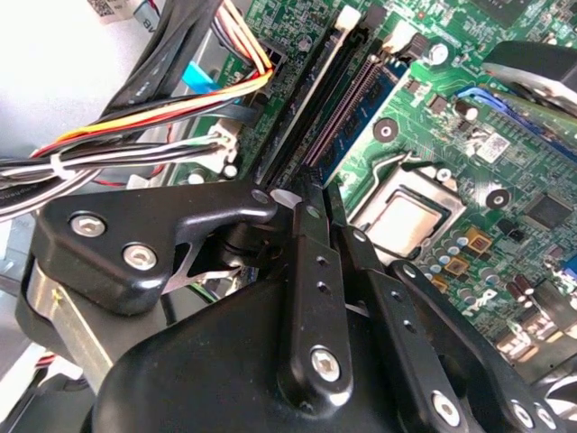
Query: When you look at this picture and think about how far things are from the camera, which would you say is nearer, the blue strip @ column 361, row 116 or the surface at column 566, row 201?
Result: the blue strip @ column 361, row 116
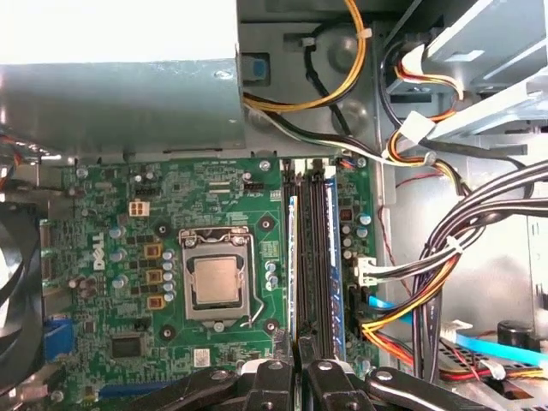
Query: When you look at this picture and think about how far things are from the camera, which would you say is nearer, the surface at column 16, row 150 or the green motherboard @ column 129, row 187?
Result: the surface at column 16, row 150
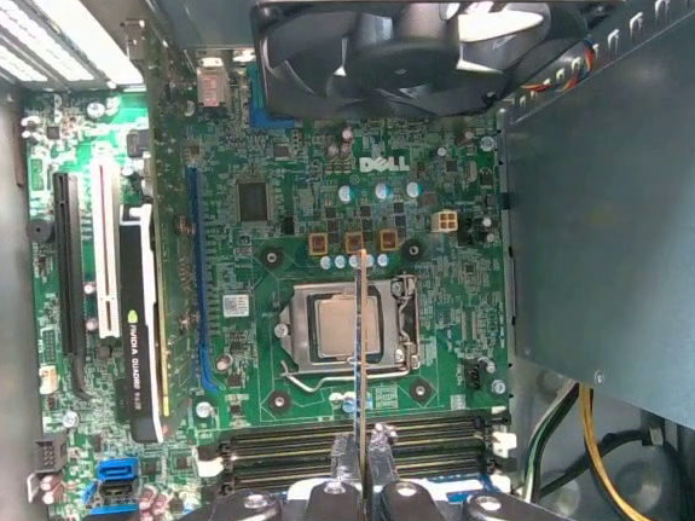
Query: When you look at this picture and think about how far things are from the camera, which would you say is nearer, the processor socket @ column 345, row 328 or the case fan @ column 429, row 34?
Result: the case fan
